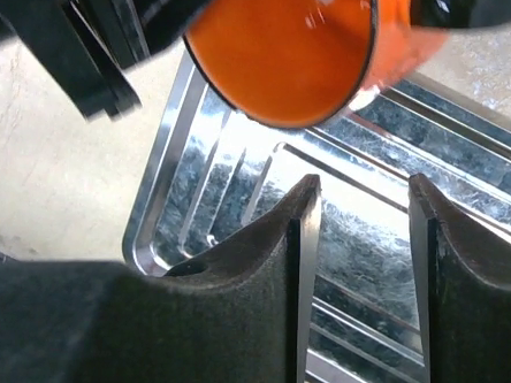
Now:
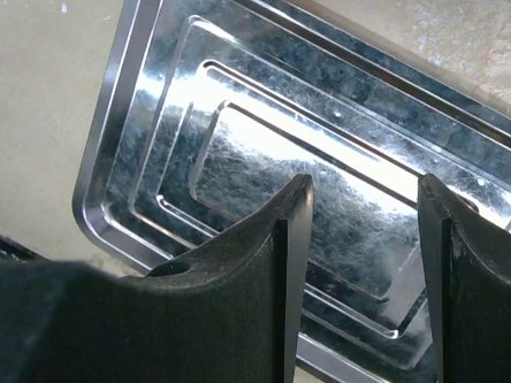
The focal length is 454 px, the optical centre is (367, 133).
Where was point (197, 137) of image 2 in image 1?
[251, 178]
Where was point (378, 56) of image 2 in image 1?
[436, 102]
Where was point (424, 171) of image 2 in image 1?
[477, 210]
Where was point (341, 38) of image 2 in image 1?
[400, 85]
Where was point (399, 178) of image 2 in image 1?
hidden
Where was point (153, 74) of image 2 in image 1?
[209, 117]
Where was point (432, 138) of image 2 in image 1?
[485, 178]
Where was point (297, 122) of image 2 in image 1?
[352, 164]
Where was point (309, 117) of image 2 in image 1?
[364, 159]
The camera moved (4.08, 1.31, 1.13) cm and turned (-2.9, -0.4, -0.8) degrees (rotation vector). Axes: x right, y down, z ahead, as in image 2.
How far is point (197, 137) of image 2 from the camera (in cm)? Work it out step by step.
Match in image 1: (251, 178)
Lens distortion: small
Corrected for the turn = (251, 178) rotated by (2.9, 0.4, 0.8) degrees = (254, 153)
Disparity in x = 254 - 197 = 57 px
Pixels from centre = 254 - 367 = -113 px
Depth = (focal length * move right - pixels from centre * move ahead) / disparity = (454 * 4.08 - (-113) * 1.13) / 57 = (1852.32 - (-127.69)) / 57 = 1980.01 / 57 = 34.7 cm
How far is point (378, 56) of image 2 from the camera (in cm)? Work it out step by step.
Match in image 1: (436, 102)
Lens distortion: small
Corrected for the turn = (436, 102) rotated by (2.9, 0.4, 0.8) degrees = (440, 80)
Disparity in x = 440 - 378 = 62 px
Pixels from centre = 440 - 367 = 73 px
Depth = (focal length * move right - pixels from centre * move ahead) / disparity = (454 * 4.08 - 73 * 1.13) / 62 = (1852.32 - 82.49) / 62 = 1769.83 / 62 = 28.5 cm
